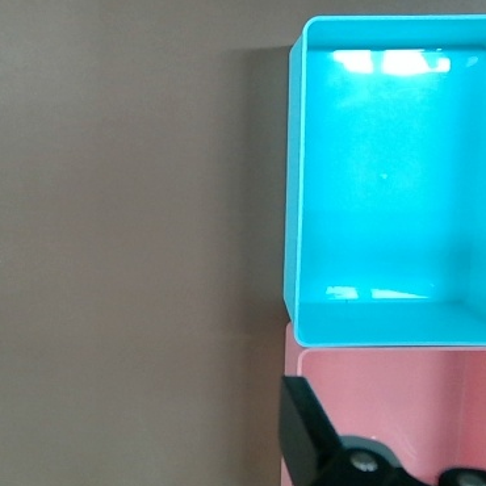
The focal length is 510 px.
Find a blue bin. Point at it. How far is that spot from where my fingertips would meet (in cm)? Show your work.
Where the fingertips would meet: pixel (135, 386), depth ≈ 16.4 cm
Blue bin: pixel (423, 114), depth ≈ 57.5 cm
Ahead = object depth − fingertip depth = 57.5 − 16.4 = 41.1 cm
Right of the fingertips ≈ 30.0 cm
Down from the fingertips ≈ -15.9 cm
Straight-line distance = √(ahead² + right² + down²) = √(41.1² + 30.0² + (-15.9)²) = 53.3 cm
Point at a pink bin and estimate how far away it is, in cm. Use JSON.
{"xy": [447, 409], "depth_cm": 62.2}
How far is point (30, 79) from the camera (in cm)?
57.3
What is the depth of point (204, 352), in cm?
61.6
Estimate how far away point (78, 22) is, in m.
0.564
